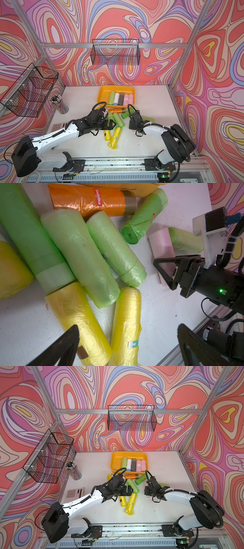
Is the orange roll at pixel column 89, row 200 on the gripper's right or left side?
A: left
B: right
A: left
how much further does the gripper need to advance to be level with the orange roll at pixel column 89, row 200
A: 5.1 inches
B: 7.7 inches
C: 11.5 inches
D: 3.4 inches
A: 5.1 inches
